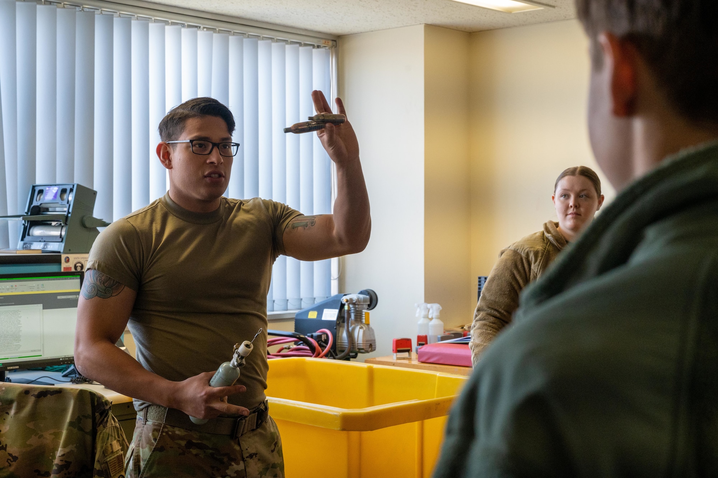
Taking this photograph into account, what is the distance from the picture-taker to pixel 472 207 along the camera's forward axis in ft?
14.4

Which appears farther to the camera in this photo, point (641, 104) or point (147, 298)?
point (147, 298)

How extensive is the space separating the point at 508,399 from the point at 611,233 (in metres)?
0.13

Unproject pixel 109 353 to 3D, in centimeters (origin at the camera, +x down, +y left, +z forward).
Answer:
(25, 54, 151)

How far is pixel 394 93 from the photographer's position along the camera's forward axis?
418cm

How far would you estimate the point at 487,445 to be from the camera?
14.8 inches

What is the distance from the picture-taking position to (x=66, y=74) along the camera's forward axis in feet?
11.3

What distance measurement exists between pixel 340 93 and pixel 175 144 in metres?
2.82

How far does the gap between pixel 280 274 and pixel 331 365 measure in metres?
1.84

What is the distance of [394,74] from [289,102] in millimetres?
653

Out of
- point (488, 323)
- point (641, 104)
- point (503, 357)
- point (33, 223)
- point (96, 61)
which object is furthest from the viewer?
point (96, 61)

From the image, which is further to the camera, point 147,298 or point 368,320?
point 368,320

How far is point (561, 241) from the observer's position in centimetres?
215

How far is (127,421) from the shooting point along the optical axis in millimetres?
2295

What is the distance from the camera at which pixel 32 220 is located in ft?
9.77

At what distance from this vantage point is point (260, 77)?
13.5ft

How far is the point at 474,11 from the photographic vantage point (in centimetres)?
383

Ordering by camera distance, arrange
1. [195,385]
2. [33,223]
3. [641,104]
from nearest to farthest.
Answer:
[641,104], [195,385], [33,223]

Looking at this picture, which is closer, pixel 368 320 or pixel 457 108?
pixel 368 320

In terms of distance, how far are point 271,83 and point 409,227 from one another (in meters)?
1.19

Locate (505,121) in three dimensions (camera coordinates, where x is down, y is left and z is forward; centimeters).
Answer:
(-71, -89, 423)

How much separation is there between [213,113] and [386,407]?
84 centimetres

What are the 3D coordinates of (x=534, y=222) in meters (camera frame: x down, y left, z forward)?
(-0.09, -1.03, 4.10)
